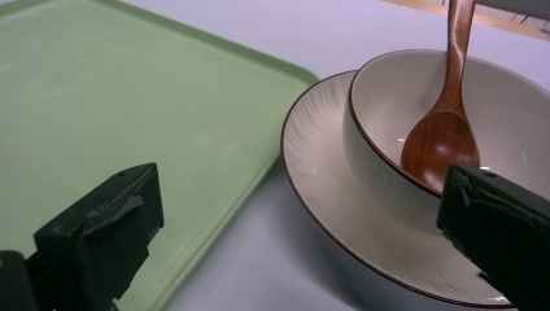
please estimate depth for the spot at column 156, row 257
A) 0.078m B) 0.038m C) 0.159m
C
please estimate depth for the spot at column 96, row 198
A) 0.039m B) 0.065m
B
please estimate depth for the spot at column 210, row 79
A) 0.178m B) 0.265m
B
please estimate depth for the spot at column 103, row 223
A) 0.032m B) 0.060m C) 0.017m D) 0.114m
B
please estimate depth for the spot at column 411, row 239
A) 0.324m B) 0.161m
B
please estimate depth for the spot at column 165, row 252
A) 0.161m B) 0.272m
A
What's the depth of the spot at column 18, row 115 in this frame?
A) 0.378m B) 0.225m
B
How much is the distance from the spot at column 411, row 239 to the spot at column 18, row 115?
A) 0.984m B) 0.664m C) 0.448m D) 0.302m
D
